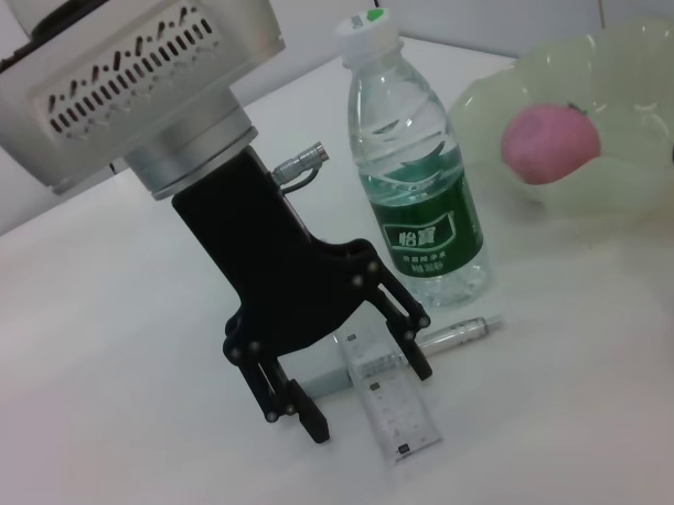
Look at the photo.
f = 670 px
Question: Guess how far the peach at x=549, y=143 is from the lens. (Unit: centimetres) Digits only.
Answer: 44.4

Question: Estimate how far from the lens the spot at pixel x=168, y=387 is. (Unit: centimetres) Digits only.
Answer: 45.3

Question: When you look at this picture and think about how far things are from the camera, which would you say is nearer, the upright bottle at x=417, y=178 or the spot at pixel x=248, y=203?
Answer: spot at pixel x=248, y=203

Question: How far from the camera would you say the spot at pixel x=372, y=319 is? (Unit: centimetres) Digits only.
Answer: 43.2

